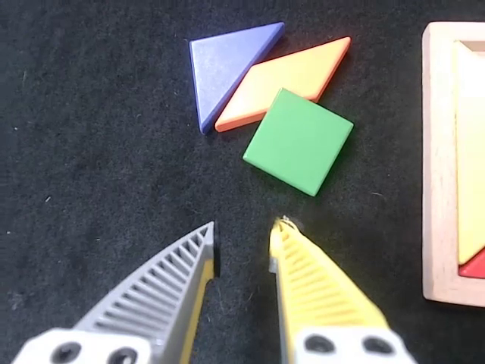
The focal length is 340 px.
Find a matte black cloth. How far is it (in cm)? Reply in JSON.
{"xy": [111, 174], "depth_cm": 16.6}
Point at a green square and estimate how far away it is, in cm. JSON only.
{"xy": [298, 139], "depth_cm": 14.5}
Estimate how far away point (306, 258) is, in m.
0.111
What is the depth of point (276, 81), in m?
0.156
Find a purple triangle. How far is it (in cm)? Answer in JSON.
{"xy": [223, 57], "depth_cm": 16.1}
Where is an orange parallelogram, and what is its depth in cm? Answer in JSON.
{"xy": [304, 72], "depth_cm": 15.6}
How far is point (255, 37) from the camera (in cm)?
16.2
